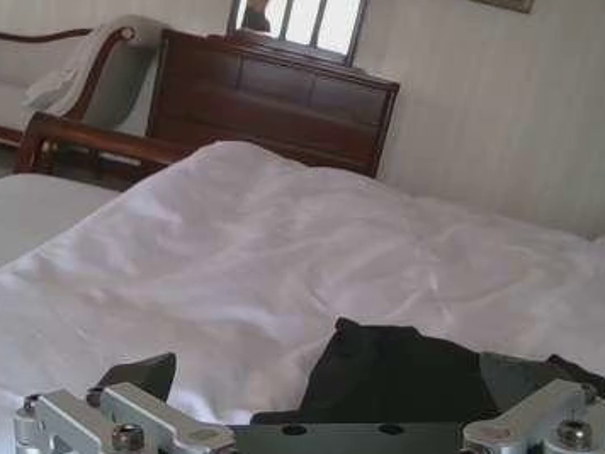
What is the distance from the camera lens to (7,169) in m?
3.298

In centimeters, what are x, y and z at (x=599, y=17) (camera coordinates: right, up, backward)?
(154.6, 109.2, -347.8)

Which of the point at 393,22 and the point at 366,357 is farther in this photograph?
the point at 393,22

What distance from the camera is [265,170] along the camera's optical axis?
4.927 feet

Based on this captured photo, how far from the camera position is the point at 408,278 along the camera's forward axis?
0.960 m

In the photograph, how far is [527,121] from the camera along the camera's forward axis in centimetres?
361.6

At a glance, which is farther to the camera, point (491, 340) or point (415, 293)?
point (415, 293)

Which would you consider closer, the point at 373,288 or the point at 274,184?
the point at 373,288

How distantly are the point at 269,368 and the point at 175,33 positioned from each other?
2791mm

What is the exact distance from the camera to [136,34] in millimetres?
2905

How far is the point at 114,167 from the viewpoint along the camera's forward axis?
3726 mm

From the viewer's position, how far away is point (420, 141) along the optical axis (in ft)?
12.020

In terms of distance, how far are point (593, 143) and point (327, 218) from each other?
9.500ft

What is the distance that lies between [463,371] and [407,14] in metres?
3.134

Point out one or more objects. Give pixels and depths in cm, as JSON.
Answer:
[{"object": "shirt", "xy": [427, 383], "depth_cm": 60.6}]

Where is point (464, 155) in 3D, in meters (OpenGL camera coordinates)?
(0.885, 0.391, -3.671)

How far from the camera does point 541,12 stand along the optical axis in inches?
137.21

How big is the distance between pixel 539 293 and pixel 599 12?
2.946 m
